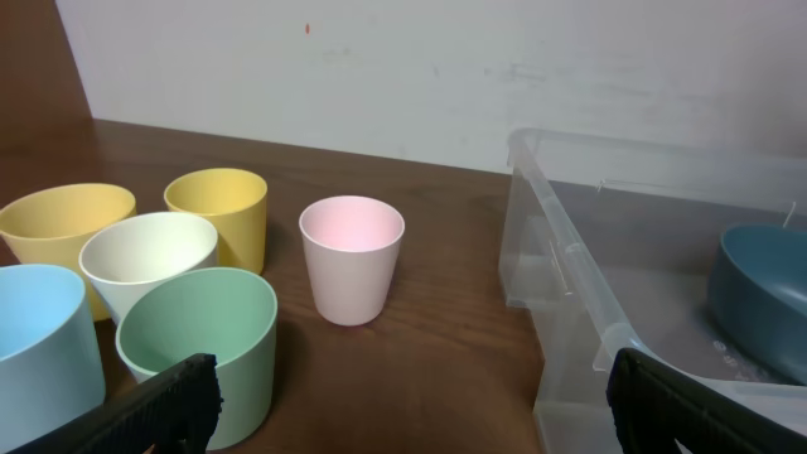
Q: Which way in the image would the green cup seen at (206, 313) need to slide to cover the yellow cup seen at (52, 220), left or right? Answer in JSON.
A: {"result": "left"}
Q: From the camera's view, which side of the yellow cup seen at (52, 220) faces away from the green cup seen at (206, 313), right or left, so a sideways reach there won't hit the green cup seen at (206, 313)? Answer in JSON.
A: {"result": "left"}
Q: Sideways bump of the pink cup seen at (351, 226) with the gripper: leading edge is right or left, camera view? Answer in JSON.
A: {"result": "left"}
